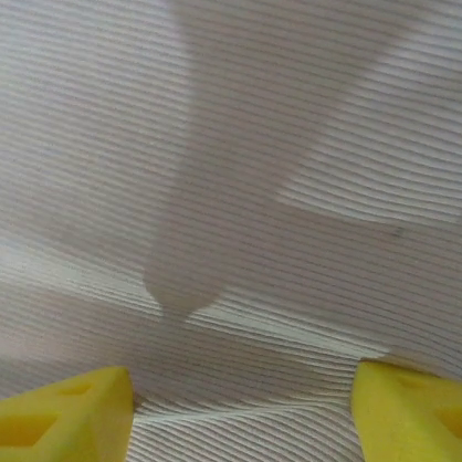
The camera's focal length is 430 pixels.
Question: Does the ray from the fingers go within 1.7 centimetres of the cloth seen at (232, 177)?
Answer: No

Question: How far does the hand need to go straight ahead to be even with the cloth seen at (232, 177)?
Answer: Around 1.5 centimetres

